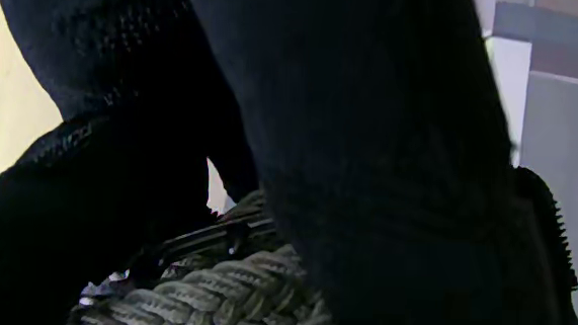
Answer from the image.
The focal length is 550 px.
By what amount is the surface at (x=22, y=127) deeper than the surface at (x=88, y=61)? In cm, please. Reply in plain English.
Roughly 33.7 cm.
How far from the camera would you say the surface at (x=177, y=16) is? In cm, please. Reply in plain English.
Roughly 8.0 cm.
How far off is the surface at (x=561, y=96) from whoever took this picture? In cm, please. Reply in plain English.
43.7 cm, roughly.
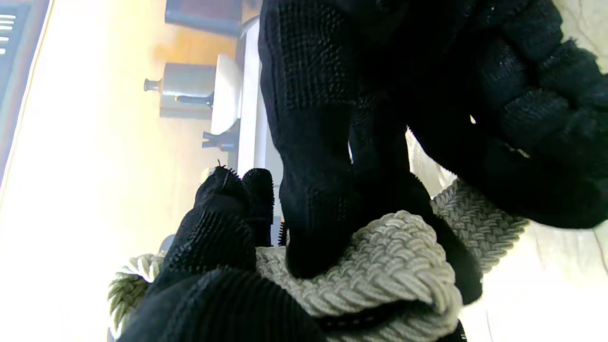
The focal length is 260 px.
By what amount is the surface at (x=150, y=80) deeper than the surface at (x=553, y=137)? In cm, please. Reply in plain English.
Roughly 35.4 cm.
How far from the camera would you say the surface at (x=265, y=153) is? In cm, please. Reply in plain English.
Roughly 43.4 cm.
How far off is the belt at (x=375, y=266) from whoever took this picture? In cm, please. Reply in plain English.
6.4 cm, roughly.
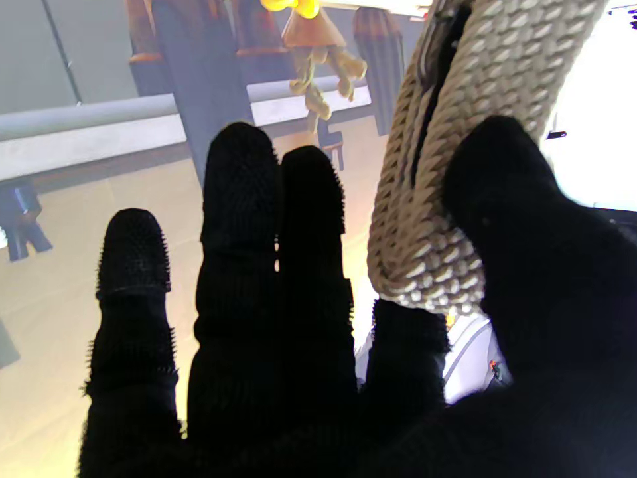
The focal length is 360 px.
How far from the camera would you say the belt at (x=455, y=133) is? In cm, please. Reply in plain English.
Roughly 9.5 cm.
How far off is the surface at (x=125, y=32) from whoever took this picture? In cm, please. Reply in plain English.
30.5 cm, roughly.
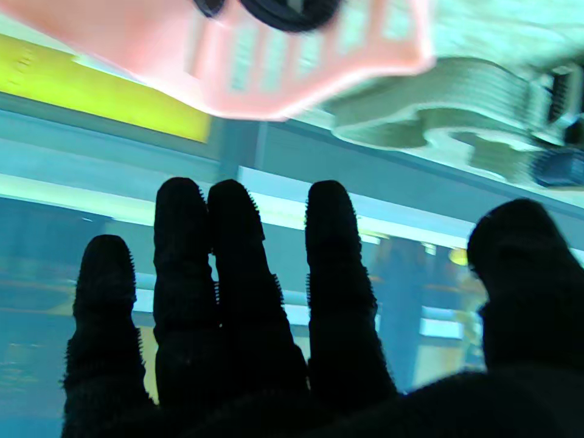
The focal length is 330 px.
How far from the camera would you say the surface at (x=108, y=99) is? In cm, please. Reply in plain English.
Roughly 37.5 cm.
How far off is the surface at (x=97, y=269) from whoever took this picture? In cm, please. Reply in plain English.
10.3 cm, roughly.
